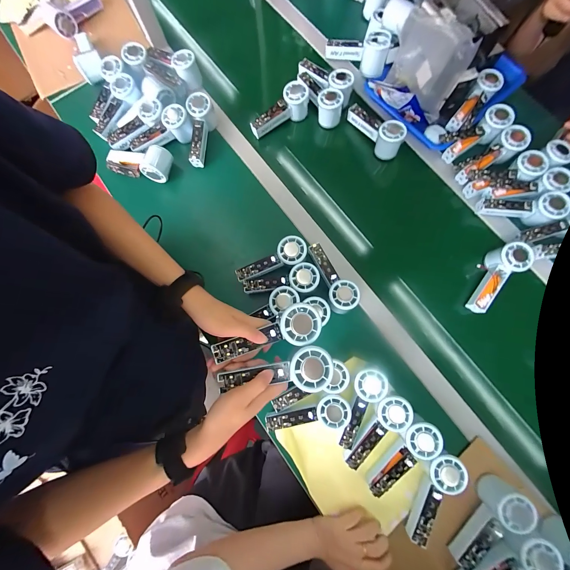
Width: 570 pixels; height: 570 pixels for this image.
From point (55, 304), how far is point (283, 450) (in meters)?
0.435

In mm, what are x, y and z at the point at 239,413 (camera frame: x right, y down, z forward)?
(-54, 153, 303)

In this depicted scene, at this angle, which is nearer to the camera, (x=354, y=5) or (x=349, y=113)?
(x=349, y=113)

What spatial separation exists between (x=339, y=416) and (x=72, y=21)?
3.648ft

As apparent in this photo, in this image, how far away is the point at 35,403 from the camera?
17.9 centimetres

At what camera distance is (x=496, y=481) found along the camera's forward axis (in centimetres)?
44.0

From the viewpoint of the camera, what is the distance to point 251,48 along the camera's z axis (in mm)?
1200

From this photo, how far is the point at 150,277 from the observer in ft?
1.083

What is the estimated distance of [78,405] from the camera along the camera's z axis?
225mm

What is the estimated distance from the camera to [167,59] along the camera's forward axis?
23.74 inches

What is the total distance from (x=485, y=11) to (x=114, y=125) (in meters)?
0.818

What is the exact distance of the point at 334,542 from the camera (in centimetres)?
42.6

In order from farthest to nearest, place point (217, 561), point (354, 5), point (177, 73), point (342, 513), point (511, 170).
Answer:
point (354, 5), point (177, 73), point (511, 170), point (342, 513), point (217, 561)

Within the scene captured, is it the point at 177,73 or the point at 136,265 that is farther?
the point at 177,73

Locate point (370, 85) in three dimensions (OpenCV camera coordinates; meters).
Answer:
(0.190, -0.442, 0.561)

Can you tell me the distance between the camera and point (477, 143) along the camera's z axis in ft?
1.924

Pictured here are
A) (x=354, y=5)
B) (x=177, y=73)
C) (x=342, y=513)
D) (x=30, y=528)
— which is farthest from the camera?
(x=354, y=5)

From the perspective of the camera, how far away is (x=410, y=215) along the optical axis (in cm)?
82.2

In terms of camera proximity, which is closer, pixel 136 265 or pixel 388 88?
pixel 136 265

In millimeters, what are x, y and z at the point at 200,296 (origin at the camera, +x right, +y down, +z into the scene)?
(-114, 16, 340)

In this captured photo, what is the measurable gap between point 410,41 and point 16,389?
0.797 meters

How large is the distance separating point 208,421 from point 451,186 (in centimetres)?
67.8

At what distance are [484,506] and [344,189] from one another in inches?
36.64
